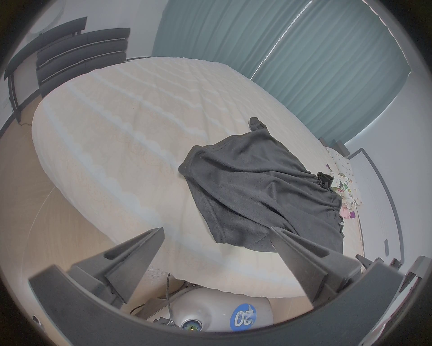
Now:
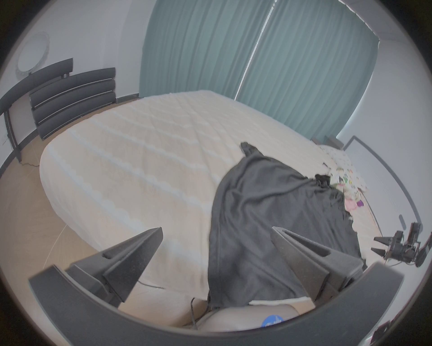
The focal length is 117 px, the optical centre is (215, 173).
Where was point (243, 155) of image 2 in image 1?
[249, 131]
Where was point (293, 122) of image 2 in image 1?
[305, 117]
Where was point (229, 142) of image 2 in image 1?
[237, 115]
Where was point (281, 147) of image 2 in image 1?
[290, 136]
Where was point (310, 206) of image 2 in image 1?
[308, 202]
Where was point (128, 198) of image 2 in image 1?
[109, 154]
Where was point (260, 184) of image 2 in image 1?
[262, 166]
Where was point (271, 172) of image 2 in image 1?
[275, 155]
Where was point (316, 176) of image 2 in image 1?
[319, 173]
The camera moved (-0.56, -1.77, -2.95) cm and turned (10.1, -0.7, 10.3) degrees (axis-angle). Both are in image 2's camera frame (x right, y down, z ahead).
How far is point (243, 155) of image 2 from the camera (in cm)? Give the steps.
Match in image 1: (249, 131)
Lens distortion: small
With the camera's turn undone = (249, 131) rotated by (-10.1, 0.7, -10.3) degrees = (243, 148)
Shift in y = 148 - 155 = -7 px, too small to triangulate
Estimated depth ≈ 33.3 cm
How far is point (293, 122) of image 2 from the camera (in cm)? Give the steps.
Match in image 1: (305, 117)
Lens distortion: too large to triangulate
Estimated depth ≈ 140.1 cm
